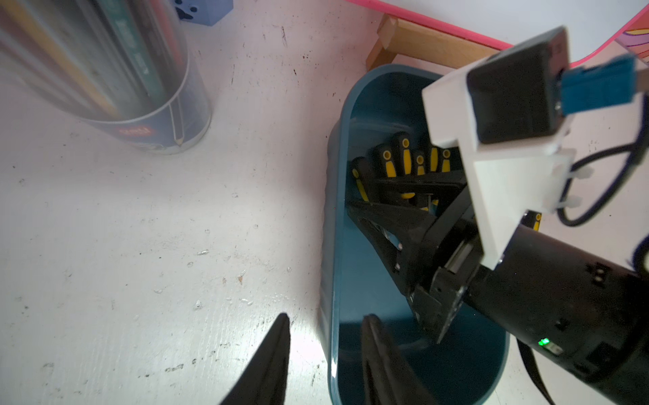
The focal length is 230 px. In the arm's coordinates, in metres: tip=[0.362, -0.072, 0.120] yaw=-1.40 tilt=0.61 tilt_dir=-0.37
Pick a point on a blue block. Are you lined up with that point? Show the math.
Blue block: at (190, 14)
Where the gripper would land if lowered vertically: (283, 268)
Error right in the image ≈ -0.071 m
Error up in the image ≈ 0.183 m
Image right, in the arm's axes = (cos(yaw), sin(yaw)) = (cos(-1.40), sin(-1.40)) = (0.170, -0.985)
Image up, in the arm's axes = (-sin(yaw), cos(yaw)) = (0.985, 0.170)
Move = error right · image right + error up · image up = -0.071 · (0.170, -0.985) + 0.183 · (0.985, 0.170) = (0.168, 0.101) m
Target = tip + move = (0.362, -0.072) + (0.168, 0.101) = (0.530, 0.029) m
Distance to move = √(0.168² + 0.101²) = 0.196 m
Lined up (within 0.02 m)? 0.196 ≥ 0.02, so no
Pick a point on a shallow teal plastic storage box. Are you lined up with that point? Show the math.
Shallow teal plastic storage box: at (458, 367)
Where the gripper would land if lowered vertically: (283, 268)
Error right in the image ≈ 0.152 m
Error up in the image ≈ -0.087 m
Image right, in the arm's axes = (cos(yaw), sin(yaw)) = (cos(-1.40), sin(-1.40)) = (0.170, -0.985)
Image up, in the arm's axes = (-sin(yaw), cos(yaw)) = (0.985, 0.170)
Move = error right · image right + error up · image up = 0.152 · (0.170, -0.985) + (-0.087) · (0.985, 0.170) = (-0.060, -0.165) m
Target = tip + move = (0.362, -0.072) + (-0.060, -0.165) = (0.302, -0.237) m
Distance to move = √((-0.060)² + (-0.165)²) = 0.176 m
Lined up (within 0.02 m)? 0.176 ≥ 0.02, so no
